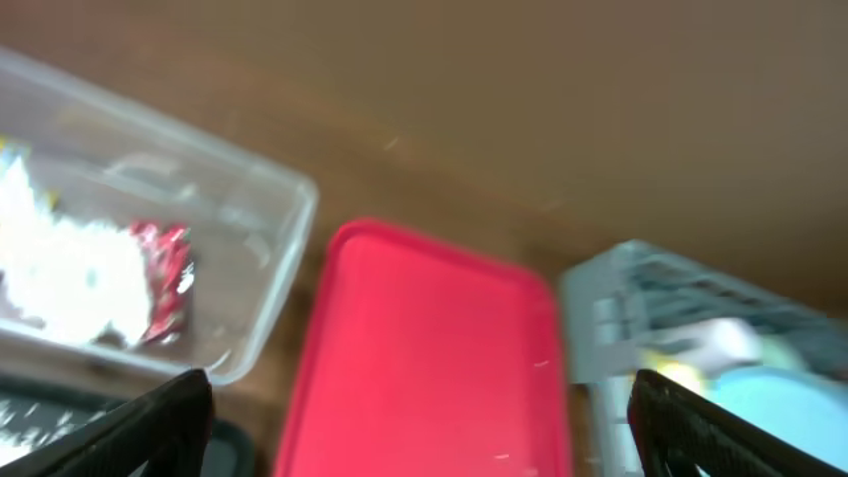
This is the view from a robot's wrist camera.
the red wrapper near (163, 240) L/R of the fingertips:
left
fingertip plane to the red wrapper (metres):
0.266
